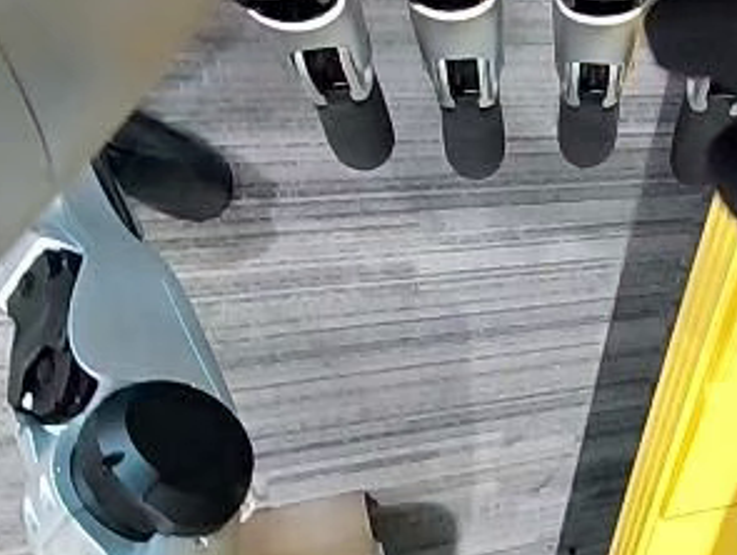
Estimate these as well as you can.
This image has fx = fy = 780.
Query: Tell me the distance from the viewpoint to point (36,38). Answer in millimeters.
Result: 199 mm.
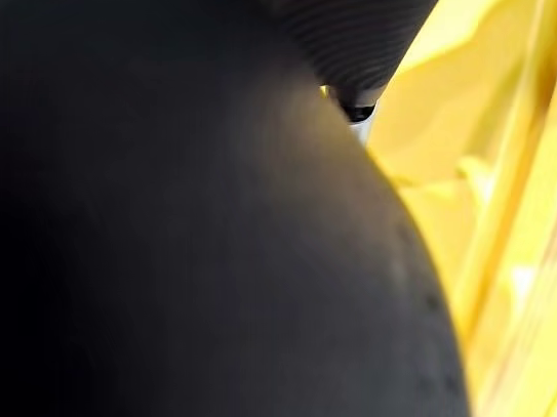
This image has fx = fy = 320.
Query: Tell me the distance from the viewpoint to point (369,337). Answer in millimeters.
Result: 56 mm.
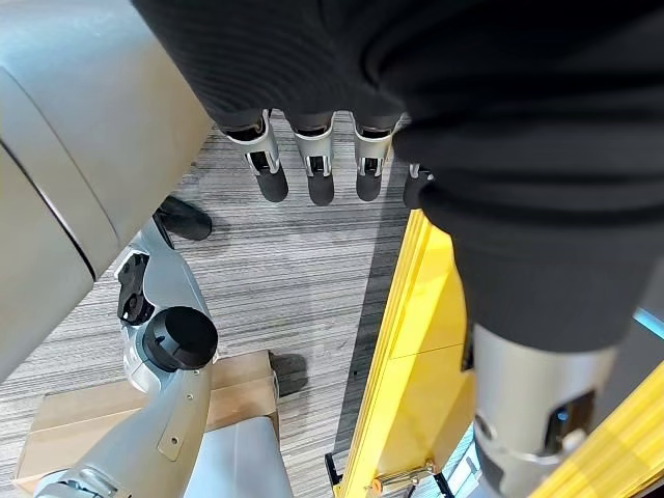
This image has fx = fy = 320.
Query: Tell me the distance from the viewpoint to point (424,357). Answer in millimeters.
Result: 839 mm.
